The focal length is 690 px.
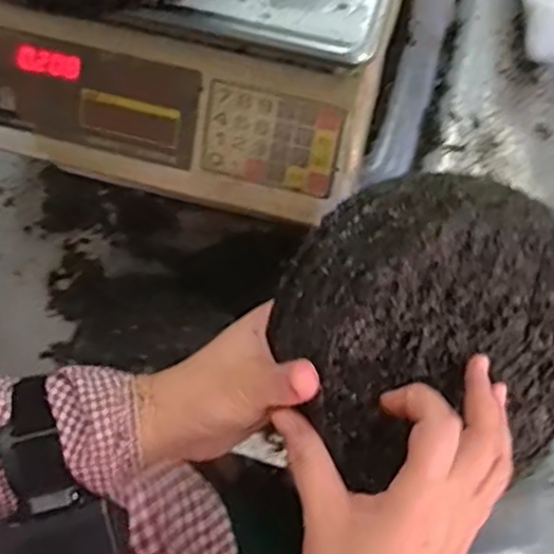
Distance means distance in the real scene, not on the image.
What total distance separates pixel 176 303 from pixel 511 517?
0.38 metres

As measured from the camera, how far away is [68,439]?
37.3 centimetres

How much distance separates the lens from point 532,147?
600mm

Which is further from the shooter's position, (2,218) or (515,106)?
(2,218)

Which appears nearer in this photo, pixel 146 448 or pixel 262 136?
pixel 146 448

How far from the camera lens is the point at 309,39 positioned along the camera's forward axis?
1.677 ft

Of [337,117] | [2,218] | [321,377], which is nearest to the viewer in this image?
[321,377]

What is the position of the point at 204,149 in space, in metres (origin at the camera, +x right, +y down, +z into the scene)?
(-0.055, -0.103, 0.567)

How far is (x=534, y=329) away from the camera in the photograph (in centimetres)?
39.7

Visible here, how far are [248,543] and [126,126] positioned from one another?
0.90 meters

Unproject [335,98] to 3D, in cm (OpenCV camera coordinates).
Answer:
(4.8, -13.9, 53.4)

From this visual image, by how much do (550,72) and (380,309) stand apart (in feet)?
1.31

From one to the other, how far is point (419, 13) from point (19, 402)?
494 mm

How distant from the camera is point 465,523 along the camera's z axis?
341 millimetres

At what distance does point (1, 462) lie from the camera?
1.243ft

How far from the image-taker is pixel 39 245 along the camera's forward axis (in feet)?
2.56

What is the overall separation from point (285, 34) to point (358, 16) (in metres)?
0.06

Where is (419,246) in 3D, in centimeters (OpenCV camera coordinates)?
(7.4, -1.5, 34.4)

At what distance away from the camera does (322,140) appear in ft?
1.77

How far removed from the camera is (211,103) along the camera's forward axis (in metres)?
0.55

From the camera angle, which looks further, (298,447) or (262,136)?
(262,136)

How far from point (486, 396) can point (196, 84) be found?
1.116 feet

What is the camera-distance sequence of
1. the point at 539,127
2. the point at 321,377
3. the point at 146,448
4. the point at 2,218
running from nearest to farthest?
the point at 321,377, the point at 146,448, the point at 539,127, the point at 2,218
